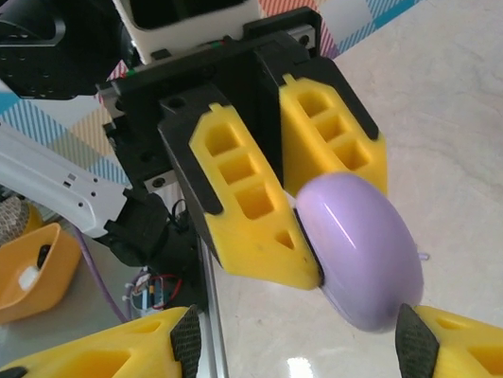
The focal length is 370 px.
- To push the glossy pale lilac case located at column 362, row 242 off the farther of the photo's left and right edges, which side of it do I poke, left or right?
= right
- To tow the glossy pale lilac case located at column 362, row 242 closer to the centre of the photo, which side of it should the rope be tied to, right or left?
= left
